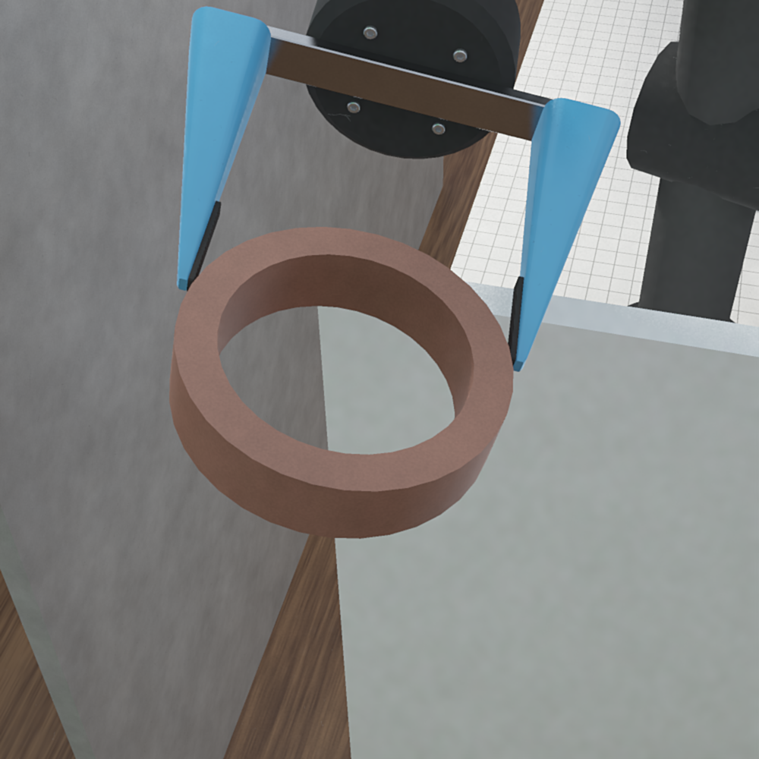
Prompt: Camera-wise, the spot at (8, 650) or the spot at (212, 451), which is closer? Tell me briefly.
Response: The spot at (212, 451), it seems.

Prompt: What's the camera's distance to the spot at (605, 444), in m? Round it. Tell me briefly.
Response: Approximately 0.61 m.

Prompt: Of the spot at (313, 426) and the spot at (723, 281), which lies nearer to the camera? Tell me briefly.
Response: Looks like the spot at (723, 281).

